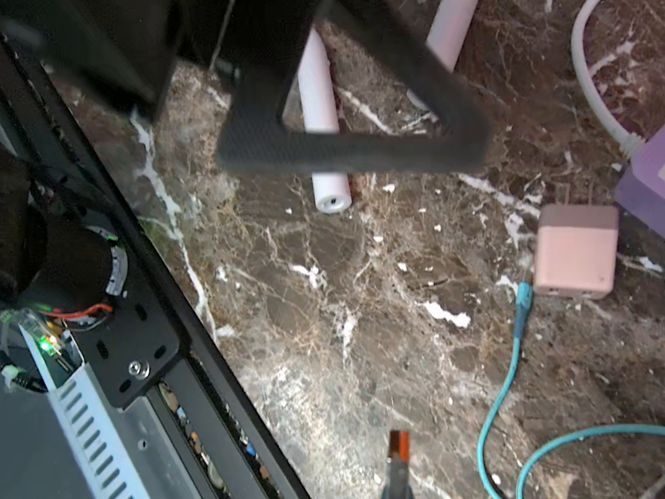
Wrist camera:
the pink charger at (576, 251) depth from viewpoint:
22 centimetres
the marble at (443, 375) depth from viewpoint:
25 centimetres
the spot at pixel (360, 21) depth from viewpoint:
12 centimetres
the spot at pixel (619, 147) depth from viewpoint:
24 centimetres
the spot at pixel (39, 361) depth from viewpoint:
36 centimetres
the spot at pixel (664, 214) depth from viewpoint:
21 centimetres
